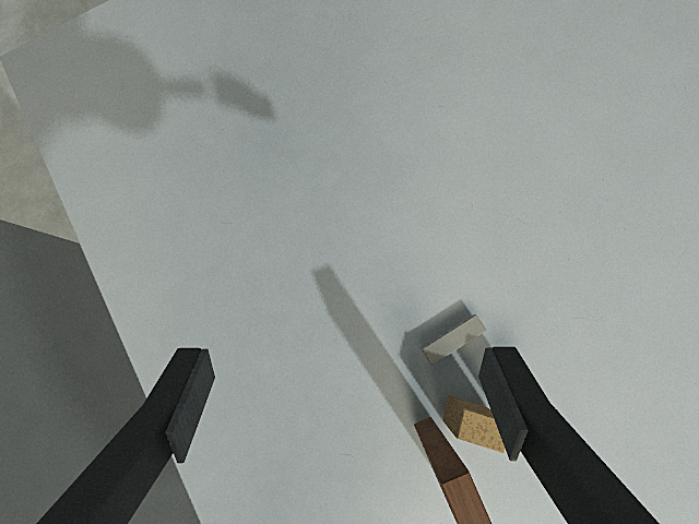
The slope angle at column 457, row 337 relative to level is 0 deg.
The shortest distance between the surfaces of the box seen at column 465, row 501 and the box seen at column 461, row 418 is 0.8 centimeters.
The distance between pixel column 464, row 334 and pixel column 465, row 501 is 15.7 centimeters.
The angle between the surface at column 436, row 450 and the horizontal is 90 deg.
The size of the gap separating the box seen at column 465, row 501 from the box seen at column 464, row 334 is 4.6 centimeters.
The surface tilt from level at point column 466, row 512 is 0 deg.
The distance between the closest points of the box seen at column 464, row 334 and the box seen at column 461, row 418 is 3.2 centimeters.
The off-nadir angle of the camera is 10 deg.
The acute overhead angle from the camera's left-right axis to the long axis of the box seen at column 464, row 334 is 32 deg.
